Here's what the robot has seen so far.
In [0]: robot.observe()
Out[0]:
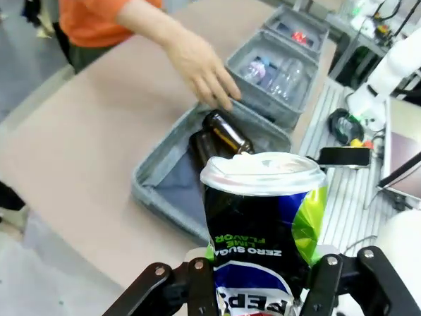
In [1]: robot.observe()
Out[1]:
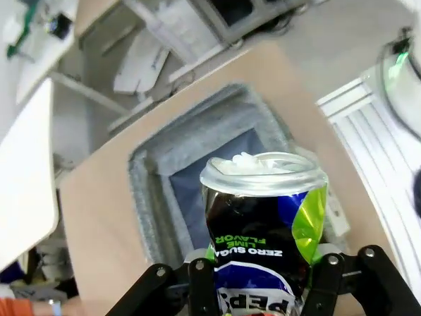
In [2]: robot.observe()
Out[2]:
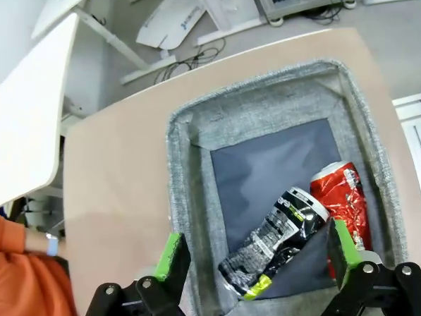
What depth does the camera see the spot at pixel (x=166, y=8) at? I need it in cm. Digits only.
166.5
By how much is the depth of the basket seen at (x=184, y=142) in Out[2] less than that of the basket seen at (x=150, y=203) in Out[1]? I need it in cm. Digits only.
5.0
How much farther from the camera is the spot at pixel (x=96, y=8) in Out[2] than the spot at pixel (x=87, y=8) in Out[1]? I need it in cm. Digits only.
86.1
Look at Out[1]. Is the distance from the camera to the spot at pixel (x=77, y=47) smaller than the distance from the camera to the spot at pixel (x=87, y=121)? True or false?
False
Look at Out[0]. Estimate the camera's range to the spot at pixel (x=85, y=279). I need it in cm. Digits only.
106.6
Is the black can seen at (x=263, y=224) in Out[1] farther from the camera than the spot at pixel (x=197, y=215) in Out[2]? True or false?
False
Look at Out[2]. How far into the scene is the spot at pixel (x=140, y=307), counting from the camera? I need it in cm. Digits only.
8.9
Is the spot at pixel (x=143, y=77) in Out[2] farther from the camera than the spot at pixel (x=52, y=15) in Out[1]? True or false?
True
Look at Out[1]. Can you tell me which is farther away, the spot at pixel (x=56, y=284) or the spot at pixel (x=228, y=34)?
spot at pixel (x=228, y=34)
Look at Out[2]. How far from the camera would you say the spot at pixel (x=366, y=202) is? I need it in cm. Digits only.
25.3
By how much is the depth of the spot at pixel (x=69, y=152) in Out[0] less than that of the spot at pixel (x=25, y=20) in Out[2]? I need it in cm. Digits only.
63.3
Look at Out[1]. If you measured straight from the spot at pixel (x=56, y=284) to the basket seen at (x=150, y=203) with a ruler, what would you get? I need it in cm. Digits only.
120.6
